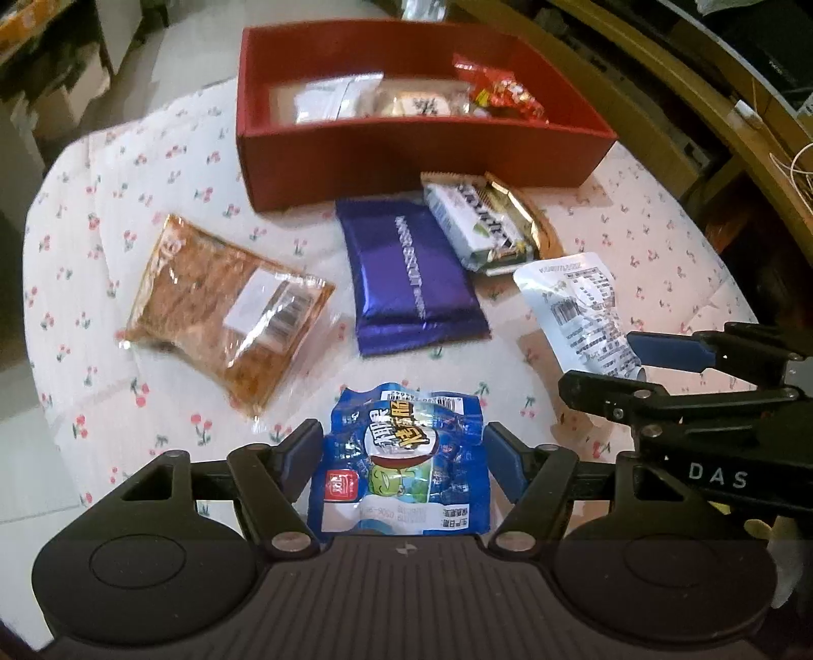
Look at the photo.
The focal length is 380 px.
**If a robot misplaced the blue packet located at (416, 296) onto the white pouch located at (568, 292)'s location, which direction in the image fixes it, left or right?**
left

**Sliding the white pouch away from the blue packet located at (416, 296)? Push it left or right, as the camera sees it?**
right

